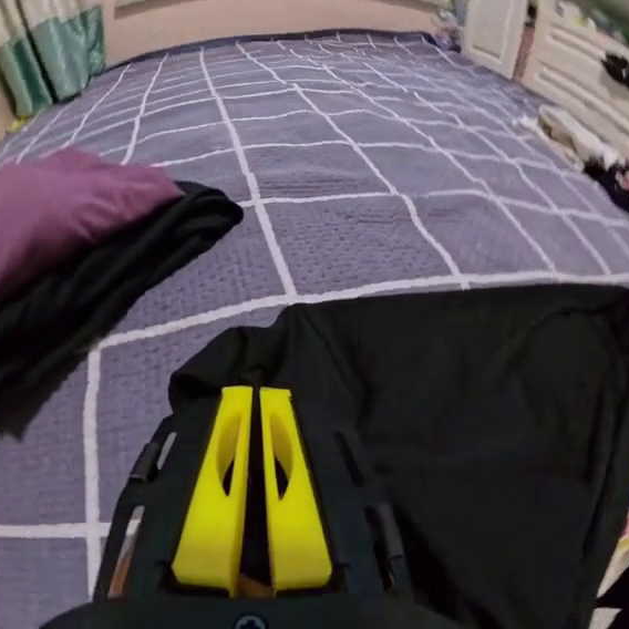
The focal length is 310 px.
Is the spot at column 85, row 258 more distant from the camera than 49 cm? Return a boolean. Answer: false
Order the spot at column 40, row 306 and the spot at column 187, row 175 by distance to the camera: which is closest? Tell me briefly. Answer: the spot at column 40, row 306
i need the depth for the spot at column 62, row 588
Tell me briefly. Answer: 10.5 cm or so.
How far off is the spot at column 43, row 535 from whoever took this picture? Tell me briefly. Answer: 12.5 cm from the camera.
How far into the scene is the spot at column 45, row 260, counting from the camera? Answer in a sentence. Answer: That's 16.9 cm.
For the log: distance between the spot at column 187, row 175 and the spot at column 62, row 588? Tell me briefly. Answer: Roughly 47.7 cm.
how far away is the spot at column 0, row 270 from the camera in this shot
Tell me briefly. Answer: Maybe 13.9 cm.
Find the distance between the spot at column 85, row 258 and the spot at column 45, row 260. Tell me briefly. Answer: Around 3.6 cm.
